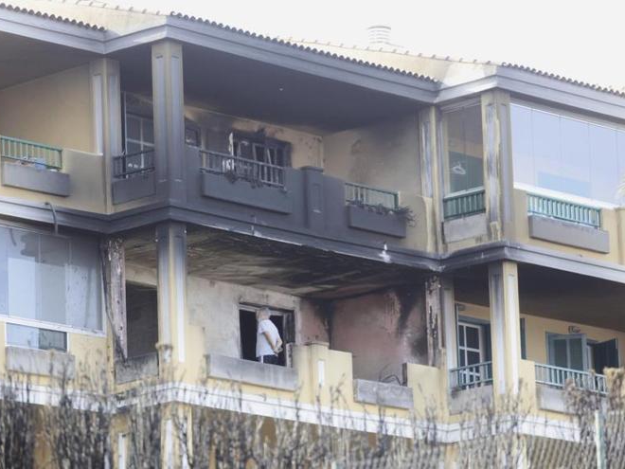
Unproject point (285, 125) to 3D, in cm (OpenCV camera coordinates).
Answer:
(-45, -180, 4300)

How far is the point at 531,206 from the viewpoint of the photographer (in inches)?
1658

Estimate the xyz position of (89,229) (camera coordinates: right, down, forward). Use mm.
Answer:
(-3290, -70, 38472)

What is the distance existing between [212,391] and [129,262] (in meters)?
5.81

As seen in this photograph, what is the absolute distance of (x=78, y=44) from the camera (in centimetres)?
3866

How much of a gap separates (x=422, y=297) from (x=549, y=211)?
8.15 feet

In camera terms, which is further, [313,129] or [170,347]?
[313,129]

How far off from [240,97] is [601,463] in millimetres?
12841

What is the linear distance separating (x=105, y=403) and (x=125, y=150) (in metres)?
9.53

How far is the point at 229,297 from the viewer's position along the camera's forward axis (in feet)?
137

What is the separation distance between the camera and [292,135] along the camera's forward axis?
142ft

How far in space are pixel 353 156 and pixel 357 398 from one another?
5090mm

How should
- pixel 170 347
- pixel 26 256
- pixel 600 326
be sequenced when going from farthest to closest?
pixel 600 326 → pixel 26 256 → pixel 170 347

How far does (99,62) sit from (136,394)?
19.9ft

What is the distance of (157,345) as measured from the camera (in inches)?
1265

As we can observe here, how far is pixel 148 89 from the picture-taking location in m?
40.3

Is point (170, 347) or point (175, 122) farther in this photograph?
point (175, 122)

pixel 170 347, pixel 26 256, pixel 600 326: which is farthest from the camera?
pixel 600 326

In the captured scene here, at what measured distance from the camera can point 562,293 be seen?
143 ft

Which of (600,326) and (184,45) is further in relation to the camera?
(600,326)

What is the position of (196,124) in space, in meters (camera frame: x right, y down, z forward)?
(-1.85, -1.75, 41.60)

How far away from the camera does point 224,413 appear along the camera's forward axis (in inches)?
1225

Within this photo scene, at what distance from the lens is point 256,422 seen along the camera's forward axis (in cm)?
3450
